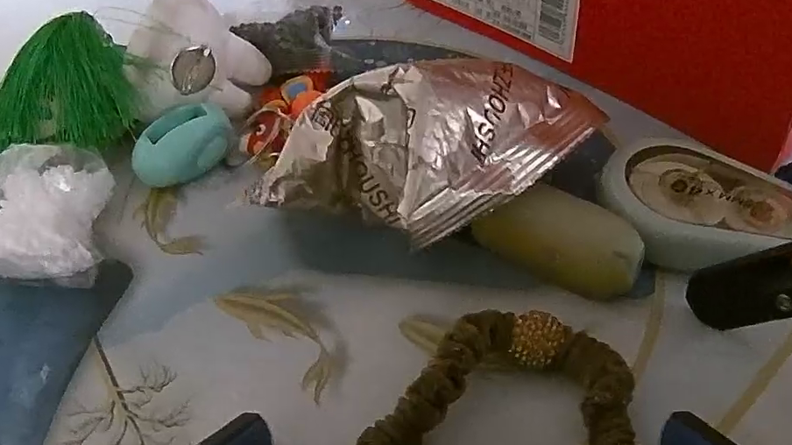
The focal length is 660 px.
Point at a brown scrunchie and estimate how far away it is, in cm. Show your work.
Pixel: (533, 339)
Endpoints: (357, 444), (626, 412)
Apparent size = √((626 - 357)² + (444 - 412)²) = 271 px
True size ≈ 6.5 cm
Distance from the camera = focal length × true size / apparent size = 660 × 6.5 / 271 = 15.8 cm
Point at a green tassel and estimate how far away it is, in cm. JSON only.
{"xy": [67, 90], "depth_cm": 20.4}
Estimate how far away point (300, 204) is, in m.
0.185
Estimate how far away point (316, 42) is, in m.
0.239
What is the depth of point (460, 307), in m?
0.184
